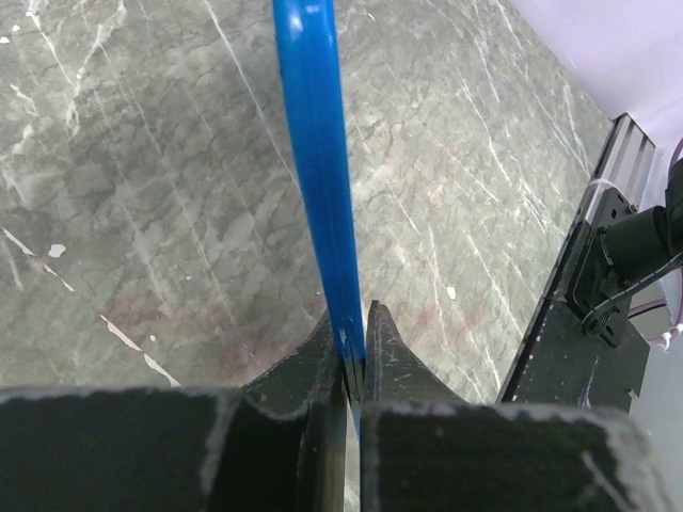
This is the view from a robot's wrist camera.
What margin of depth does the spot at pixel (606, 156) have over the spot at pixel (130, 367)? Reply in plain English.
It's 318mm deeper.
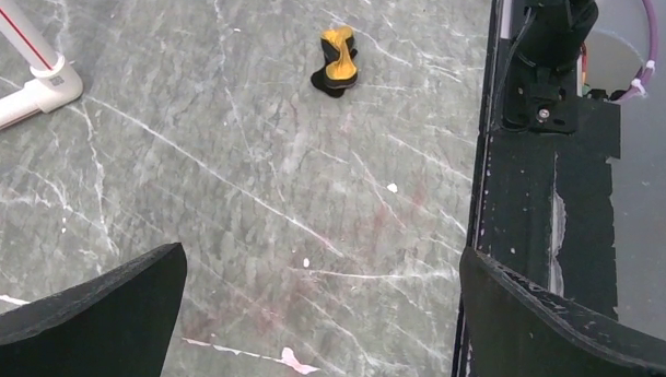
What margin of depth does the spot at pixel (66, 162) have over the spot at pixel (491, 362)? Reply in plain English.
It's 355mm deeper.
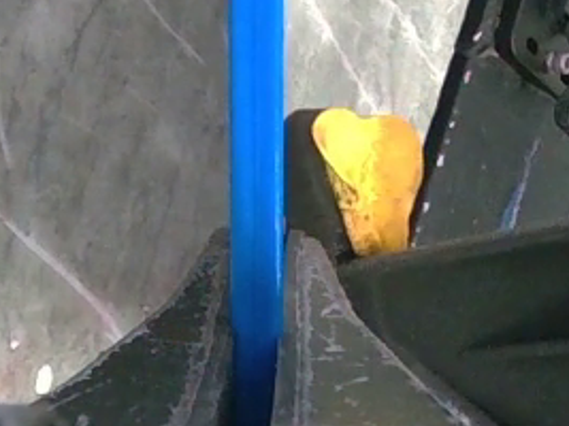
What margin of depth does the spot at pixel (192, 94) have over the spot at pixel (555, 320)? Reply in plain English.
It's 108mm deeper.
